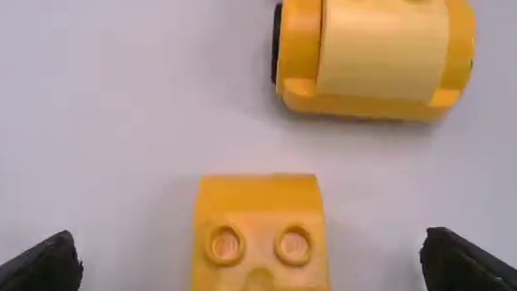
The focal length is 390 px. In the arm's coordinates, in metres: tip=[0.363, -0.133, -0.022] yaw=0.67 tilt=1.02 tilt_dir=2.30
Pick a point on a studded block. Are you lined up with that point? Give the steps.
Studded block: at (261, 266)
Spot straight below the gripper: (251, 251)
Gap right in the image ≈ 0.003 m
Gap up in the image ≈ -0.005 m
Image right, in the arm's axes = (cos(yaw), sin(yaw)) = (cos(0.67), sin(0.67)) = (0.784, 0.621)
Image up, in the arm's axes = (-sin(yaw), cos(yaw)) = (-0.621, 0.784)
Move = gap right × image right + gap up × image up = 0.003 × (0.784, 0.621) + (-0.005) × (-0.621, 0.784) = (0.005, -0.002) m
Target = tip + move = (0.363, -0.133) + (0.005, -0.002) = (0.368, -0.135) m
Distance to move = √(0.005² + (-0.002)²) = 0.005 m
Lined up (within 0.02 m)? 0.005 < 0.02, so yes
